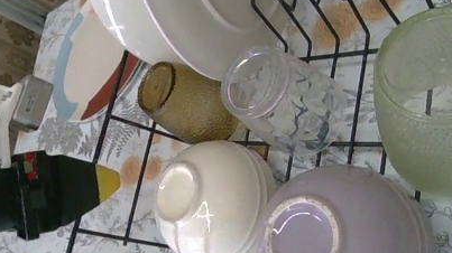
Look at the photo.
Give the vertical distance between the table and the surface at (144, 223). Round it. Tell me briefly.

Its height is 0 inches.

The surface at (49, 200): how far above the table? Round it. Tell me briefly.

Its height is 6 inches.

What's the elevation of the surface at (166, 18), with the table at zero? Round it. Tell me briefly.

It's 7 inches up.

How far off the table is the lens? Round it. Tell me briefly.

It's 13 inches up.

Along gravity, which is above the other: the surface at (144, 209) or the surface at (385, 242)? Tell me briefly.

It's the surface at (385, 242).

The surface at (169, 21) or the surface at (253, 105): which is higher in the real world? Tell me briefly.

The surface at (169, 21) is higher.

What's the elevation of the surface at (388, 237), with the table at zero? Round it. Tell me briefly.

It's 3 inches up.

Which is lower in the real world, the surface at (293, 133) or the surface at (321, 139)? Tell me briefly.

It's the surface at (321, 139).

